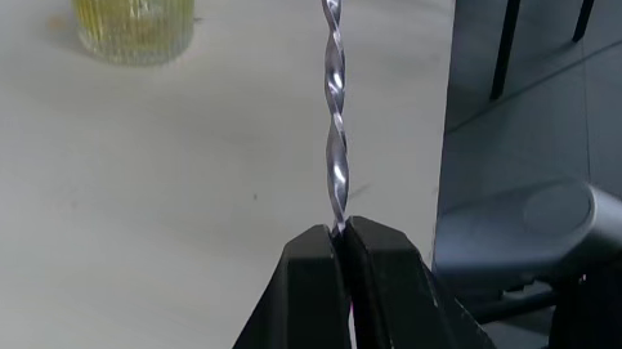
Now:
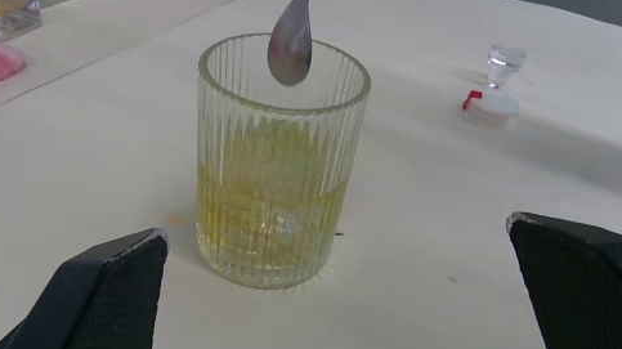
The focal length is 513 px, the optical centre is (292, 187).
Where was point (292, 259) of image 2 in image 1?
[162, 38]
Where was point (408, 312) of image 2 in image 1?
[260, 70]
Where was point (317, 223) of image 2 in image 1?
[176, 3]
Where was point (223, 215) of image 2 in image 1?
[96, 6]
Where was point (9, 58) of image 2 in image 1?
out of view
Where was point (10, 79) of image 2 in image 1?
out of view
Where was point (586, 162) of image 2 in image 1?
out of view
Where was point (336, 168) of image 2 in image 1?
out of view
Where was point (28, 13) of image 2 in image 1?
out of view
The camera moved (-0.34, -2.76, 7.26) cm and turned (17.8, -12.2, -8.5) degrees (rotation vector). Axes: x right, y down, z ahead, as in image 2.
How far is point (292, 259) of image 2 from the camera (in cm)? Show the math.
Same point in image 1: (162, 38)
Lens distortion: small
Corrected for the turn = (162, 38) rotated by (-17.8, 12.2, 8.5) degrees = (288, 195)
Shift in y = 195 - 259 = -64 px
Pixels from centre = 195 - 187 = 8 px
Depth = (focal length * move down - pixels from centre * move ahead) / shift = (513 * (-2.76) - 8 * 7.26) / (-64) = (-1415.88 - 58.08) / (-64) = -1473.96 / (-64) = 23.0 cm
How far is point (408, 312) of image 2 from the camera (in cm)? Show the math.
Same point in image 1: (260, 70)
Lens distortion: small
Corrected for the turn = (260, 70) rotated by (-17.8, 12.2, 8.5) degrees = (376, 236)
Shift in y = 236 - 312 = -76 px
Pixels from centre = 236 - 187 = 49 px
Depth = (focal length * move down - pixels from centre * move ahead) / shift = (513 * (-2.76) - 49 * 7.26) / (-76) = (-1415.88 - 355.74) / (-76) = -1771.62 / (-76) = 23.3 cm
